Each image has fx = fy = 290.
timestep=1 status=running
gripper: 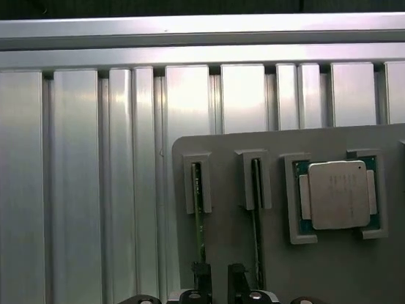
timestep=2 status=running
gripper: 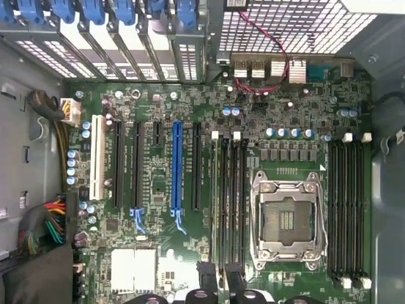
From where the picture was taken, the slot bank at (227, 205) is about 301 mm away.
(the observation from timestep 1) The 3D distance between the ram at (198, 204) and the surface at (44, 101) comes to 134 mm.
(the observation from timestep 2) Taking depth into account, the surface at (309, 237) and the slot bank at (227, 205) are 92 mm apart.
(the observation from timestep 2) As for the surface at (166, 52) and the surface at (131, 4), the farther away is the surface at (166, 52).
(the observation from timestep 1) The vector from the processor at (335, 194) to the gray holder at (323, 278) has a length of 59 mm.
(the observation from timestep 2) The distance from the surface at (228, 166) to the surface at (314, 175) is 92 mm.
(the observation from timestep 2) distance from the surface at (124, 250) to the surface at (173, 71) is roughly 186 mm
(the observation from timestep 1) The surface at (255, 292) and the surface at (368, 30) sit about 203 mm from each other.
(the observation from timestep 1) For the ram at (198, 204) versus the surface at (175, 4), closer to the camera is the ram at (198, 204).
